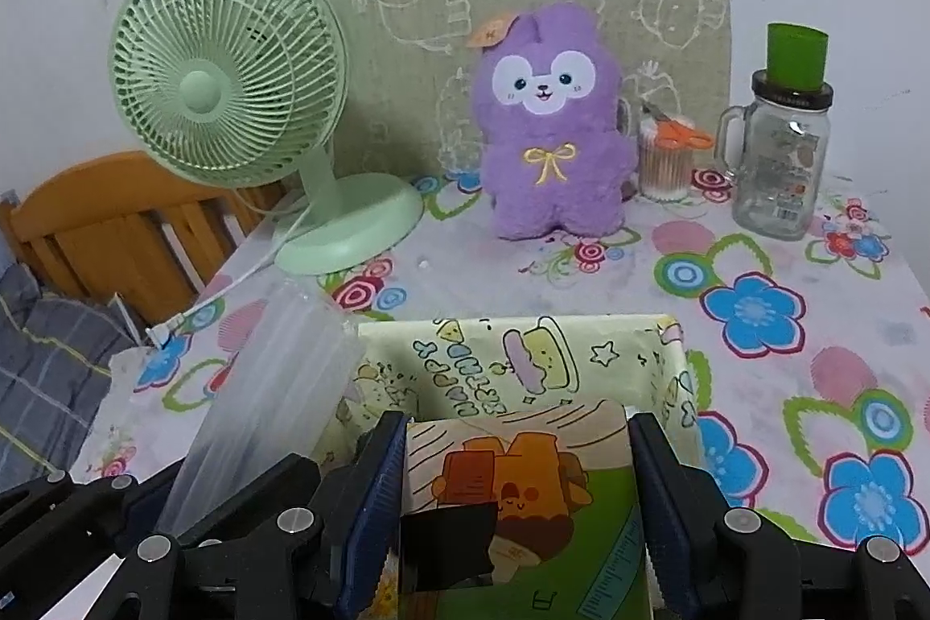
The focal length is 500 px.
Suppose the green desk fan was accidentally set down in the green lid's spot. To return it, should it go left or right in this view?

Left.

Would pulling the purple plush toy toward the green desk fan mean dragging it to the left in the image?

Yes.

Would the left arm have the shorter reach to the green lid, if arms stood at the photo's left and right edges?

No.

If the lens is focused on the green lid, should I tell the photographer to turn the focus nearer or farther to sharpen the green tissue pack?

Nearer.

